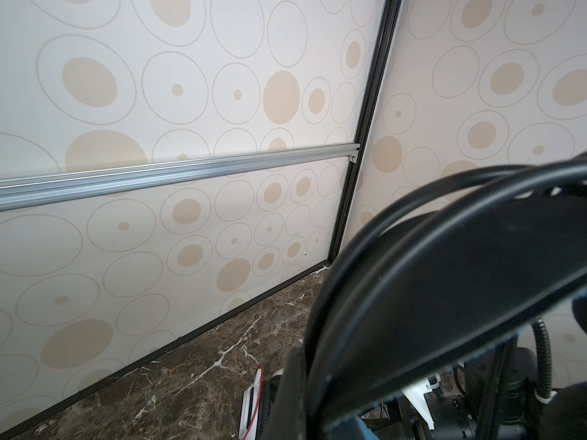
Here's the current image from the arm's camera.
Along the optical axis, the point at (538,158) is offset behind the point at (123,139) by 7.3 cm.
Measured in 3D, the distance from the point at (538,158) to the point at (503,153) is 6.2 cm.
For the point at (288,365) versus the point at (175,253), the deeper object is the point at (175,253).
